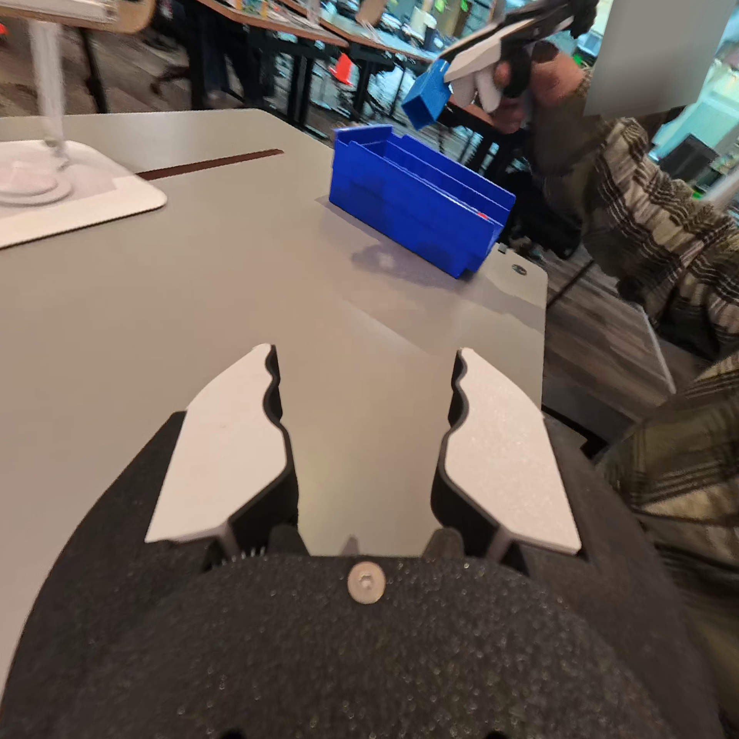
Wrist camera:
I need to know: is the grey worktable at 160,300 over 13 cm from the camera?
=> yep
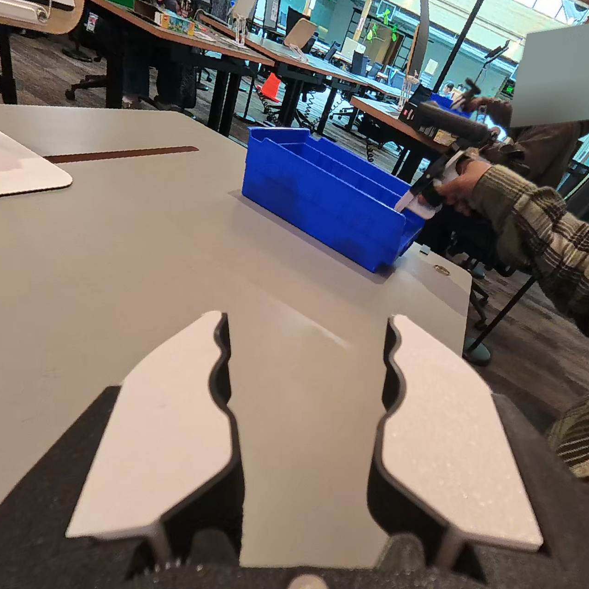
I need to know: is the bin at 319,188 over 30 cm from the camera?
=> yep
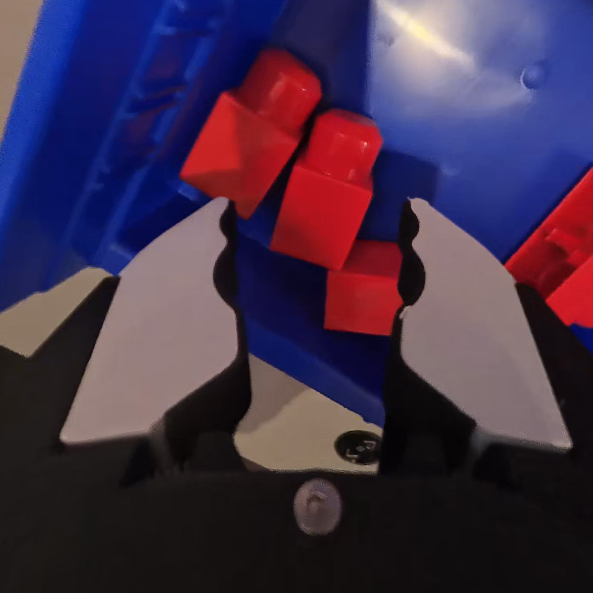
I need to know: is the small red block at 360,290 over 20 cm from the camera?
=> nope
